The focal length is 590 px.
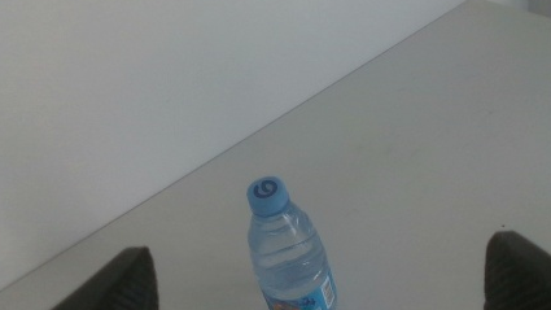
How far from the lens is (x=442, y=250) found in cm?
57.6

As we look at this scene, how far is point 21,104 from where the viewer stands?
23.91 inches

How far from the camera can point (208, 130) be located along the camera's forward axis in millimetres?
753

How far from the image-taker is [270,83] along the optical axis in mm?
774

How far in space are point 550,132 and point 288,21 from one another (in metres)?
0.343

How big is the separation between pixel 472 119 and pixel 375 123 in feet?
0.398

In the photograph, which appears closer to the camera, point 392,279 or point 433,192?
point 392,279

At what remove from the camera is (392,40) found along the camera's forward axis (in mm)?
865

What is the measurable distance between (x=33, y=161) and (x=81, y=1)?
17.9cm

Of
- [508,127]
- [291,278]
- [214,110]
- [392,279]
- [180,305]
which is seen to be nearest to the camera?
[291,278]

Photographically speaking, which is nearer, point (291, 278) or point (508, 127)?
point (291, 278)

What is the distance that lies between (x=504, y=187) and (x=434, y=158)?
3.49 inches

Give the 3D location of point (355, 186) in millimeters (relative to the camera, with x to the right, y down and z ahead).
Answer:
(93, 36, 675)

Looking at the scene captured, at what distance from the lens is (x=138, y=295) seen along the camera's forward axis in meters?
0.106

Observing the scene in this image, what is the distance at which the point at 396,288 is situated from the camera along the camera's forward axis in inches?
21.99

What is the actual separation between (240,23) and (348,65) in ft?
0.659

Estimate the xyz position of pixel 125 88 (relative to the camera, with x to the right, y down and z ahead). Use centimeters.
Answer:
(-16.6, -7.4, 66.1)

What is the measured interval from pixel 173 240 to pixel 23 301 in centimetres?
17.4

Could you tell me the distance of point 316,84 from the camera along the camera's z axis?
0.822m

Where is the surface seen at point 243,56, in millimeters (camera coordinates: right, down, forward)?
(-40, -122, 728)

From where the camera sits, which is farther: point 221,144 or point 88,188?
point 221,144

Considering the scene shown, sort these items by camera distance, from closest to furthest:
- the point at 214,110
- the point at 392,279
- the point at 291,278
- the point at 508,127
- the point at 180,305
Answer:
the point at 291,278
the point at 392,279
the point at 180,305
the point at 508,127
the point at 214,110

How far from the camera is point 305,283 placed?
49.6cm
